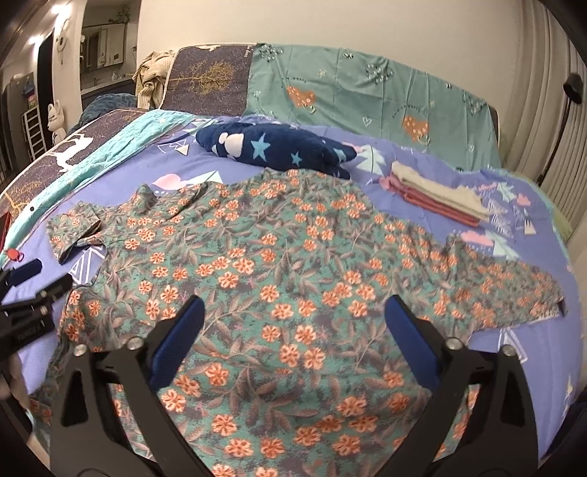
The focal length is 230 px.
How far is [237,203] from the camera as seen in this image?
322mm

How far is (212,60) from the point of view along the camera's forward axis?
3.003 feet

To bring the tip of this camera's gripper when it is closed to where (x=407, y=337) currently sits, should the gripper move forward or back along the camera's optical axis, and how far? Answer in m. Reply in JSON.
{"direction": "back", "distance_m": 0.044}

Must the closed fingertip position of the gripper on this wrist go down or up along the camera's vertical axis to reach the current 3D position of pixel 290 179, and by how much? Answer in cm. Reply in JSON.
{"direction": "up", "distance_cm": 12.7}

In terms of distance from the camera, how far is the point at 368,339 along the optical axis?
184 mm

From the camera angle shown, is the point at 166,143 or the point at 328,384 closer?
the point at 328,384

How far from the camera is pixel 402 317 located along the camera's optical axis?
0.094m

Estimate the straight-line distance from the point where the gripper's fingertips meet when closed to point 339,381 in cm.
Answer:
7.8

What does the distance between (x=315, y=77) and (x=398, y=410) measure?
3.872 feet

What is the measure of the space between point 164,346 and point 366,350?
0.167 meters

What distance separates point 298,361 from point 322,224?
187mm

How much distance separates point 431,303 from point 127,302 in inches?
13.35

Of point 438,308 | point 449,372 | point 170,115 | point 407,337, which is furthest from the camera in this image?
point 170,115

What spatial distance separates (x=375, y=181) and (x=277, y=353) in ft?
1.721

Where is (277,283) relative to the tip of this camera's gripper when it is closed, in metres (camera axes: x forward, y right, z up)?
(0.098, -0.018, -0.016)

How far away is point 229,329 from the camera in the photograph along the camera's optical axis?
0.181 metres

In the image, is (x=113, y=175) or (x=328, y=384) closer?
(x=328, y=384)

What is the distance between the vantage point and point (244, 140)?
0.453 metres

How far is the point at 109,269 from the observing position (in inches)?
7.88

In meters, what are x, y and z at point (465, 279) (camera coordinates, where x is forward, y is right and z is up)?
(0.240, 0.237, -0.065)

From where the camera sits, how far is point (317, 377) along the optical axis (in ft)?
0.454

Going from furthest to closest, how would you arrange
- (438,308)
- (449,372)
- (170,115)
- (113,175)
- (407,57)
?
1. (407,57)
2. (170,115)
3. (113,175)
4. (438,308)
5. (449,372)

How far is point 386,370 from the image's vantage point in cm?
16.4

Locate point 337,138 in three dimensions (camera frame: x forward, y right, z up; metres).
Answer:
(0.666, 0.139, 0.300)

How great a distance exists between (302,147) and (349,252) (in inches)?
8.69

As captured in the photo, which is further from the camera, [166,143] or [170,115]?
[170,115]

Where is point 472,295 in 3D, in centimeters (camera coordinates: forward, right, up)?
(22.9, 24.6, -8.8)
